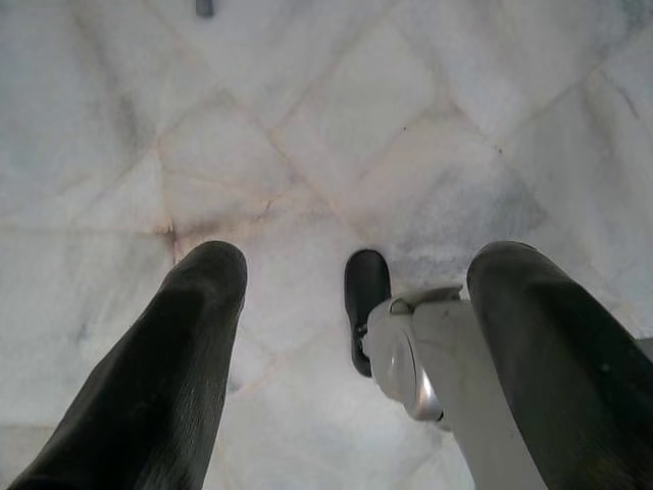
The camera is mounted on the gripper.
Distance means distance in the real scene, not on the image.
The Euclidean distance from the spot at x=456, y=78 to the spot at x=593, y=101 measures 21.7 cm.
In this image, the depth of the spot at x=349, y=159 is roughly 62.9 cm.
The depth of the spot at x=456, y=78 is 62.4 cm.
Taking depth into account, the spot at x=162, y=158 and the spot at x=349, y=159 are 28.8 cm apart.
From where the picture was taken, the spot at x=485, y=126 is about 62.9 cm away.
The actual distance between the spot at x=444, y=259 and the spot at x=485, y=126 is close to 21.5 cm.
